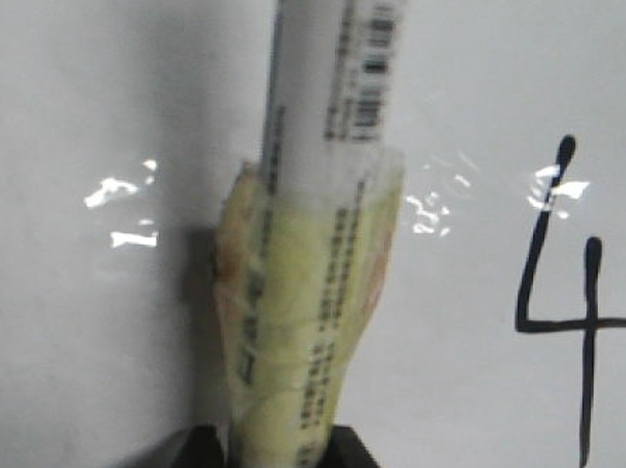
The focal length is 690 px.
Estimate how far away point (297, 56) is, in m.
0.083
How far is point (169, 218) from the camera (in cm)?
11.8
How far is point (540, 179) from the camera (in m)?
0.149
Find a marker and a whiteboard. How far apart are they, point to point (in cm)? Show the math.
Marker: pixel (307, 226), depth ≈ 9.1 cm
Whiteboard: pixel (38, 142), depth ≈ 10.8 cm
Difference across the image ≈ 4.3 cm
Depth difference = 10.8 − 9.1 = 1.7 cm
Distance = √(difference across the image² + depth difference²) = √(4.3² + 1.7²) = 4.6 cm
